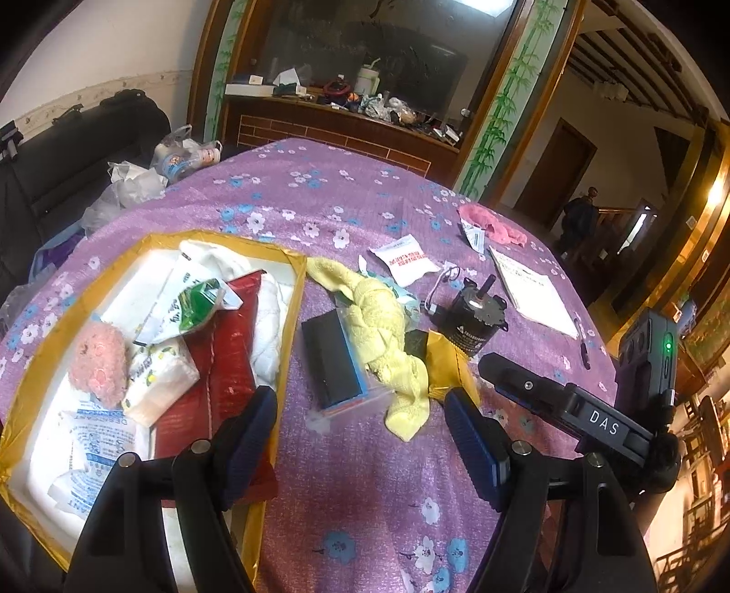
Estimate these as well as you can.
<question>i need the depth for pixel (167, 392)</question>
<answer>5.0 inches</answer>
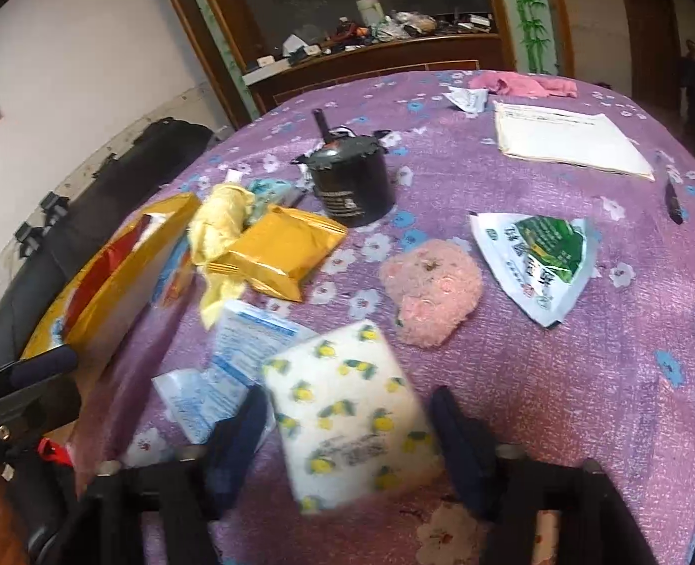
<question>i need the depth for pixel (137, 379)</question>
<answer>7.0 inches</answer>
